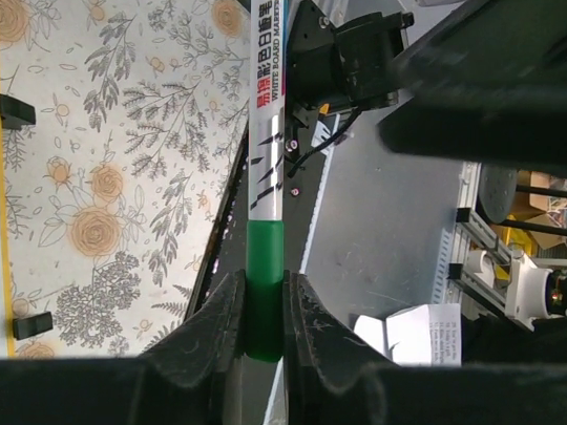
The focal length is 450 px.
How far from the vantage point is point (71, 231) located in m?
0.35

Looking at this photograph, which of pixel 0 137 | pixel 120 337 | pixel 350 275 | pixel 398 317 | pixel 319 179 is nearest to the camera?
pixel 0 137

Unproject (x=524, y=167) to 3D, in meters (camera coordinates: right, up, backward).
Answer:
(0.089, 0.017, -0.167)

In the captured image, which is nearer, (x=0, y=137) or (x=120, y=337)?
(x=0, y=137)

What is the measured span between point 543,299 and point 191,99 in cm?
90.5

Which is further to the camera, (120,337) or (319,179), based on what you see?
(319,179)

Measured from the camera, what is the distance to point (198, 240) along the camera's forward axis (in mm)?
434

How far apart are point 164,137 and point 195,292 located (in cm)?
14.7

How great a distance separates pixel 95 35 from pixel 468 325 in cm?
85.4

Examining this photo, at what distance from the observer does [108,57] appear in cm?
37.5

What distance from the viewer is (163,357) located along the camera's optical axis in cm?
7.6

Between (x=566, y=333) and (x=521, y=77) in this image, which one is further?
(x=566, y=333)

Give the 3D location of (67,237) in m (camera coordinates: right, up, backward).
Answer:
(-0.167, -0.020, -0.345)

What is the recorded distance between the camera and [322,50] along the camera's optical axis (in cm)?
48.7

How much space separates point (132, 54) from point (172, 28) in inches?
2.09

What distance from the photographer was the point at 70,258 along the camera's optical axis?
1.135 ft

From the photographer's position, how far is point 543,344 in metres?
0.98

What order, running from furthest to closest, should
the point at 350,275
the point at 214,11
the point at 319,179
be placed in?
the point at 350,275 > the point at 319,179 > the point at 214,11

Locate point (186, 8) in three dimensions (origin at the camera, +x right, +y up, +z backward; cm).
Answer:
(-9.3, 19.4, -43.4)

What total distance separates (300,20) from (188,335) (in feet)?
1.70

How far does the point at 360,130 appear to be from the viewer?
63.5cm

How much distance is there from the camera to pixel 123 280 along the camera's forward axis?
0.38 meters

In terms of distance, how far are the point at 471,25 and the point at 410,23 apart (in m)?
0.34
